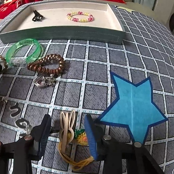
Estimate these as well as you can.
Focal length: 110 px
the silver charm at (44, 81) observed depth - 14.6 centimeters.
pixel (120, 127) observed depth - 13.2 centimeters.
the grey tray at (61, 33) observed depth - 18.8 centimeters.
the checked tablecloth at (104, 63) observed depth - 18.0 centimeters.
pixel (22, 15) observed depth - 23.7 centimeters.
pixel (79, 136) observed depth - 12.0 centimeters.
